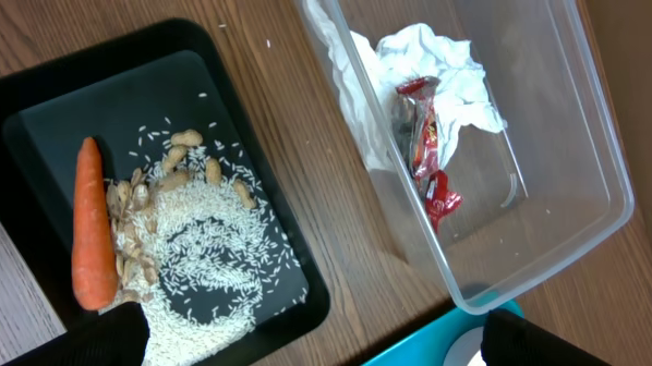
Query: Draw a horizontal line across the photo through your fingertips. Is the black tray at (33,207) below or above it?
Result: Above
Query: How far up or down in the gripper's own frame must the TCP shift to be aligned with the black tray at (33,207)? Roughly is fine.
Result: 6 centimetres down
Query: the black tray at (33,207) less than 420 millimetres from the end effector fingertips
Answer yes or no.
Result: Yes
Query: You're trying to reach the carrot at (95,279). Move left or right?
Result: Left
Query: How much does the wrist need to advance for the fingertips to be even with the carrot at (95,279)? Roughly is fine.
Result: 14 centimetres
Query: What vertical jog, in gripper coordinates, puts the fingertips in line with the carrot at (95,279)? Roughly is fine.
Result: 10 centimetres down
